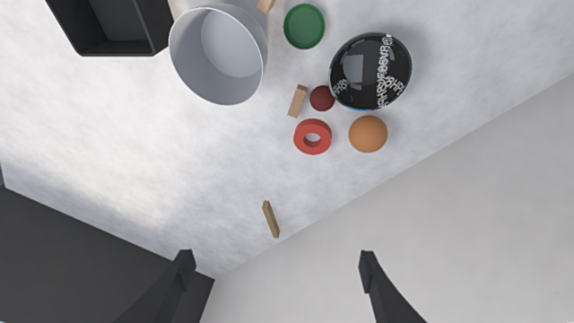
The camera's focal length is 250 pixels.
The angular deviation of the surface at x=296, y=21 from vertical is 90 degrees.
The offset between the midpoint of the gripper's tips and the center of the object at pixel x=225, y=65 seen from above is 12.4 cm.
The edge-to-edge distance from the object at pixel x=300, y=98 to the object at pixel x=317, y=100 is 0.6 cm.
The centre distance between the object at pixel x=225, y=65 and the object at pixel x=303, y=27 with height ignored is 10.6 cm.
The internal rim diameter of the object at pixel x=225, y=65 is 11.9 cm.
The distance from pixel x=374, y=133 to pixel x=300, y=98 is 12.6 cm.
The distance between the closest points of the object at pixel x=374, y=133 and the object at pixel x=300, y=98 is 8.5 cm.
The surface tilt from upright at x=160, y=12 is 0 degrees.
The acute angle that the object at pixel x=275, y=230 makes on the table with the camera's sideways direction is 79 degrees.
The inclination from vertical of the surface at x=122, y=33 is 90 degrees.
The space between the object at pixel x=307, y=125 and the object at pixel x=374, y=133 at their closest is 3.1 cm.
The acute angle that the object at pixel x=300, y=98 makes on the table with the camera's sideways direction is 73 degrees.
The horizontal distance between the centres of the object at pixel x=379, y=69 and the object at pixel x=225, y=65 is 19.3 cm.
